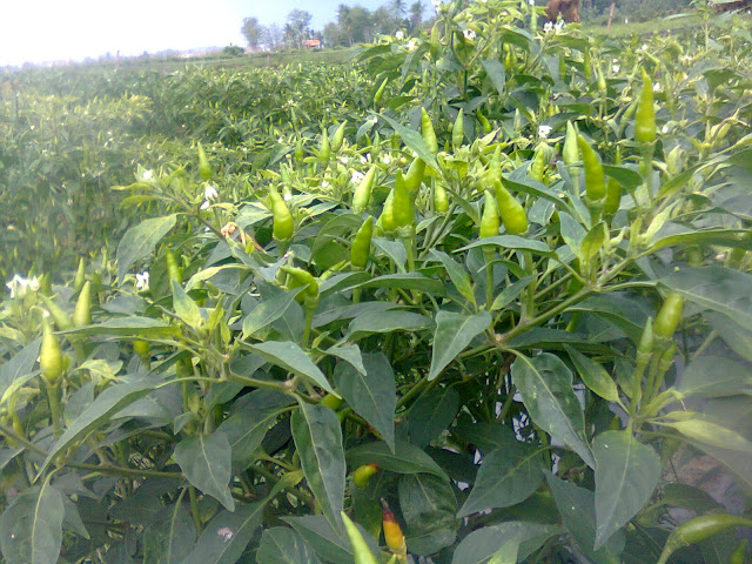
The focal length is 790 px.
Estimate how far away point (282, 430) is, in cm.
50.4
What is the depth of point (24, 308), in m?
0.48
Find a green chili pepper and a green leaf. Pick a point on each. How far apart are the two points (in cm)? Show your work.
Green chili pepper: at (645, 113), depth: about 42.5 cm
Green leaf: at (321, 457), depth: about 38.8 cm
Offset in the image plane: about 24.8 cm
Depth offset = 42.5 - 38.8 = 3.7 cm
Total distance = sqrt(offset in the image plane^2 + depth offset^2) = sqrt(24.8^2 + 3.7^2) = 25.1 cm
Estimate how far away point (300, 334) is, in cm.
43.6
